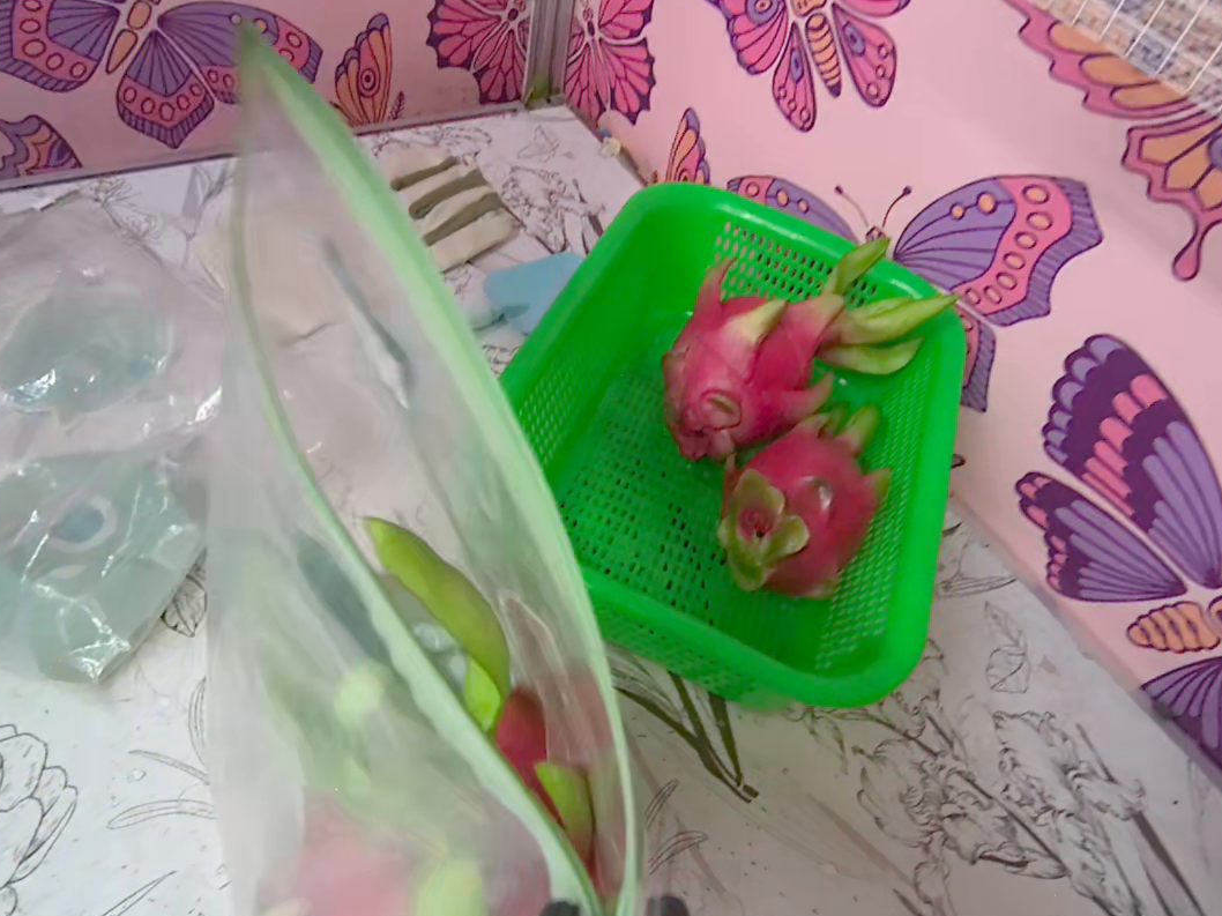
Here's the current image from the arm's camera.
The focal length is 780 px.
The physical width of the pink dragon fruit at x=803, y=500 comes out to nine centimetres.
